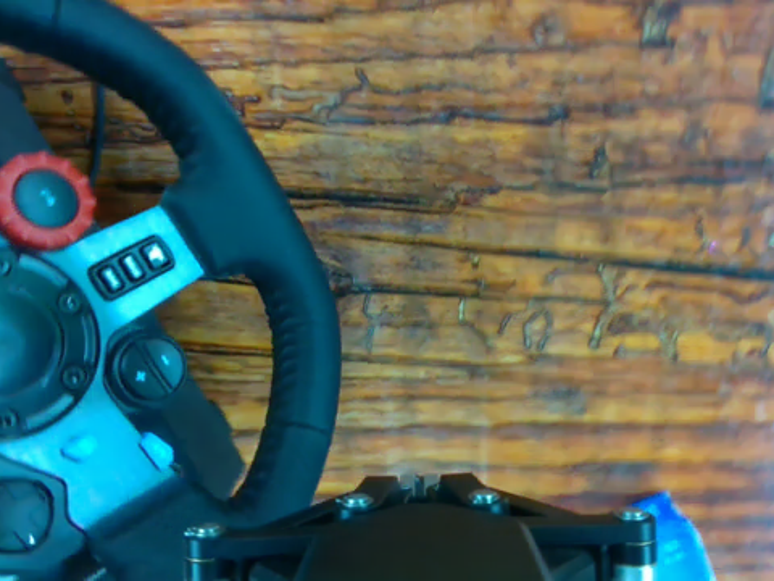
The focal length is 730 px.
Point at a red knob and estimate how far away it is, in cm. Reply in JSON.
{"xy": [41, 202], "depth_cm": 26.5}
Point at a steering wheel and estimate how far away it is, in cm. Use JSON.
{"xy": [41, 376], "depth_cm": 26.6}
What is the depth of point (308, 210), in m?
0.417
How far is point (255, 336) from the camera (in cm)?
43.6
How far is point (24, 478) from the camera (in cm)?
25.8
